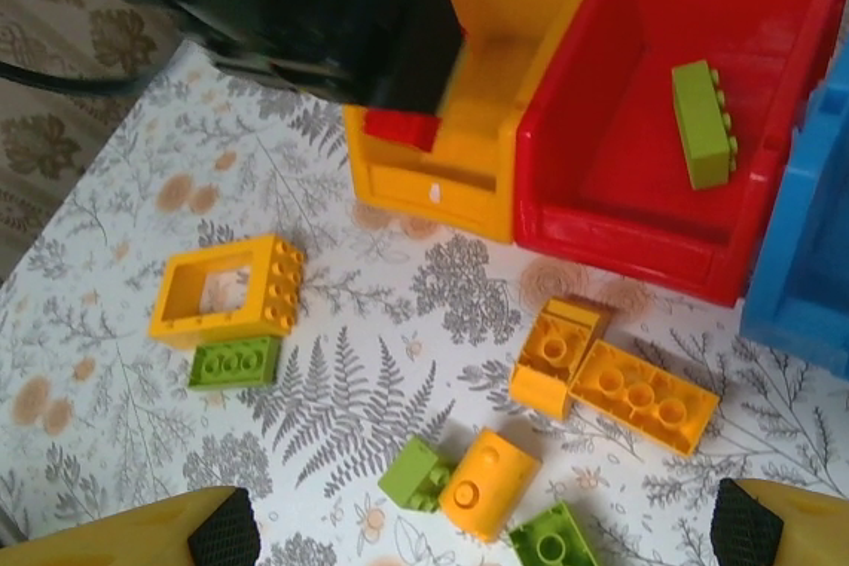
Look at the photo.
Moving sideways at a steady speed, the lime green brick at (246, 363) would exit the picture slowest by heading which way, right or left? right
With x increasing toward the image's left edge, which of the orange-yellow cylinder at (483, 490) or the lime green brick at (246, 363) has the larger x? the lime green brick
In top-left-origin pixel coordinates, would checking whether the y of the orange-yellow cylinder at (483, 490) exceeds the y of the lime green brick at (246, 363) return true? yes
If this photo were printed on thin paper and viewed from the printed side, on which side would the blue bin at (821, 260) be: left or right? right
If the gripper moves right in the camera's view, relative to the orange lego at (275, 263) is it heading away from it or toward it? away from it
